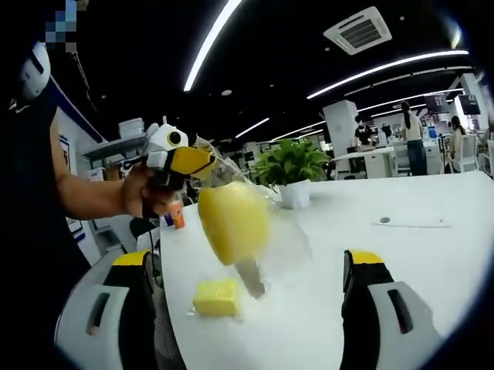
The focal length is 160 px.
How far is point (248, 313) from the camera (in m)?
0.23
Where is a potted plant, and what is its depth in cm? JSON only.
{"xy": [290, 166], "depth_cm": 68.6}
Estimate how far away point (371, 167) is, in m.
2.35
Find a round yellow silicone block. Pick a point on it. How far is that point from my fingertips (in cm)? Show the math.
Where the fingertips would meet: pixel (261, 248), depth ≈ 12.8 cm
Round yellow silicone block: pixel (234, 212), depth ≈ 12.6 cm
Forward = object depth - fingertip depth = 12.6 - 12.8 = -0.2 cm
Right of the fingertips ≈ -2.2 cm
Down from the fingertips ≈ -3.2 cm
Straight-line distance = sqrt(forward^2 + right^2 + down^2) = sqrt((-0.2)^2 + (-2.2)^2 + (-3.2)^2) = 3.9 cm
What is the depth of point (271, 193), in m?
1.28
